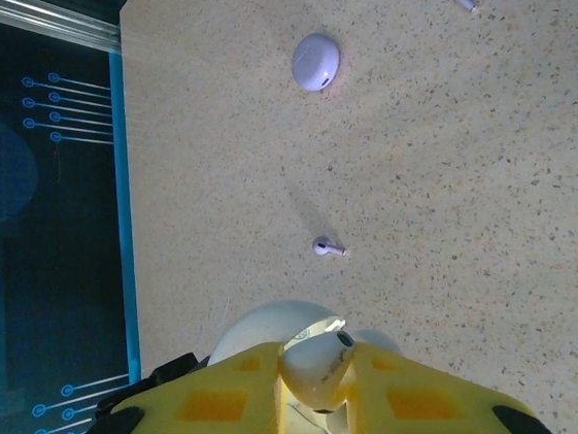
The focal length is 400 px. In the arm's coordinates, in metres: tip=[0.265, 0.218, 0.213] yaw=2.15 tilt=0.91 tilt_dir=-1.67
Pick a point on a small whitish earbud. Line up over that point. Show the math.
Small whitish earbud: at (323, 246)
Spot straight below the gripper: (315, 365)
Error right in the image ≈ -0.179 m
Error up in the image ≈ 0.024 m
Image right, in the arm's axes = (cos(yaw), sin(yaw)) = (cos(2.15), sin(2.15)) = (-0.547, 0.837)
Image up, in the arm's axes = (-sin(yaw), cos(yaw)) = (-0.837, -0.547)
Move = error right * image right + error up * image up = -0.179 * (-0.547, 0.837) + 0.024 * (-0.837, -0.547) = (0.078, -0.163) m
Goal = tip + move = (0.265, 0.218) + (0.078, -0.163) = (0.343, 0.055) m
Length of the move = sqrt(0.078^2 + (-0.163)^2) = 0.181 m
Lined up before the move (within 0.02 m)? 0.181 >= 0.02, so no
